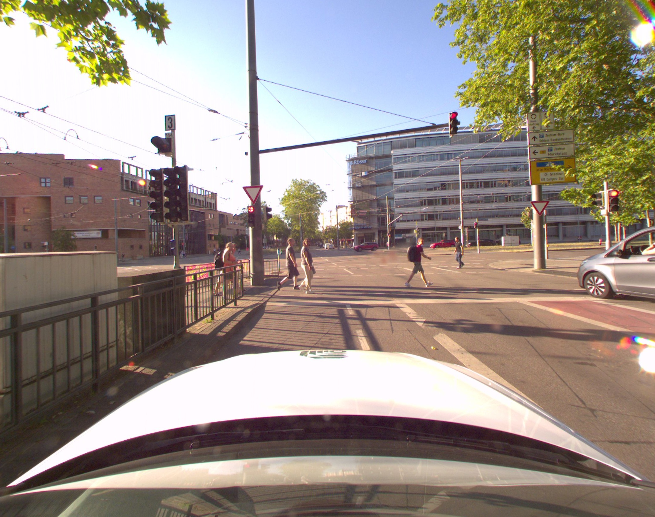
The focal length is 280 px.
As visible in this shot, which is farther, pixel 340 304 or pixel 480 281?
pixel 480 281

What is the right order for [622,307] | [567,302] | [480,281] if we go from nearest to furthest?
[622,307] → [567,302] → [480,281]

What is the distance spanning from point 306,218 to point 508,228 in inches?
1780

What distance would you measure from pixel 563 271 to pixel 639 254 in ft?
23.8

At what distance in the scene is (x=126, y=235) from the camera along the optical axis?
201 feet

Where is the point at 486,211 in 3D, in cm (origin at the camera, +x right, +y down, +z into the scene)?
(3424, -1000, 6195)

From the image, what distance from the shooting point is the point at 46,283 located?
251 centimetres

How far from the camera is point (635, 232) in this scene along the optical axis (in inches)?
266

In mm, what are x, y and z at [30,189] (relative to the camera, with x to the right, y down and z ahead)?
(-56963, -13050, 52368)

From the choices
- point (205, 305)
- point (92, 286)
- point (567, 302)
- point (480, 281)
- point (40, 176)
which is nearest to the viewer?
point (92, 286)

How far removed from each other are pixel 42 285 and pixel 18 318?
1.04 ft

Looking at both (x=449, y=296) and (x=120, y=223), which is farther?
(x=120, y=223)

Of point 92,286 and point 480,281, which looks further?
point 480,281

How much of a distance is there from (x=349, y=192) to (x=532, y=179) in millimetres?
54387

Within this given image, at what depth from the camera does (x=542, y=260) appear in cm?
1926

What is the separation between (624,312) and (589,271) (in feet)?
8.17

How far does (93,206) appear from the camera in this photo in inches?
2143

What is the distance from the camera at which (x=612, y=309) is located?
6380 millimetres

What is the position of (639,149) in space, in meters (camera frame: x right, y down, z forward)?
(13.00, -4.50, 12.01)

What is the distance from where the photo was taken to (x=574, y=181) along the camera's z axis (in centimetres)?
1386

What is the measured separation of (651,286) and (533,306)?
2.36m

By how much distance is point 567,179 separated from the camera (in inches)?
547

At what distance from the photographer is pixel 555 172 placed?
13902mm
